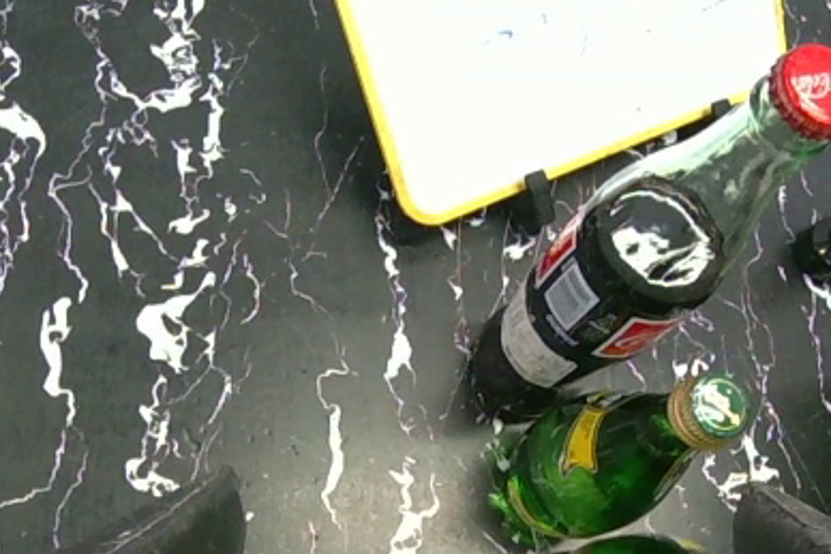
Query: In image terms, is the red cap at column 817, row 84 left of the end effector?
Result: no
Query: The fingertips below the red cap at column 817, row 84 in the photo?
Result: yes
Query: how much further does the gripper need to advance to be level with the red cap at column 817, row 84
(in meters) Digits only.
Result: 0.127
